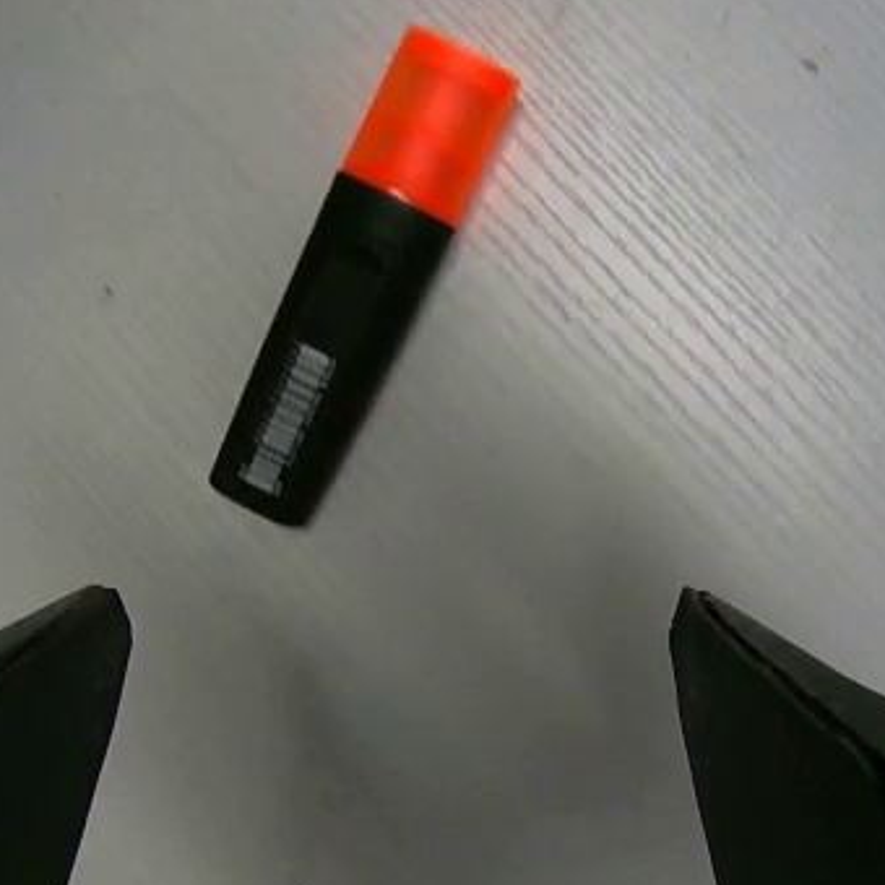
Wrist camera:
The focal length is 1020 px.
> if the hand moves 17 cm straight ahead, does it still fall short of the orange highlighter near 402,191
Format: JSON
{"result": false}
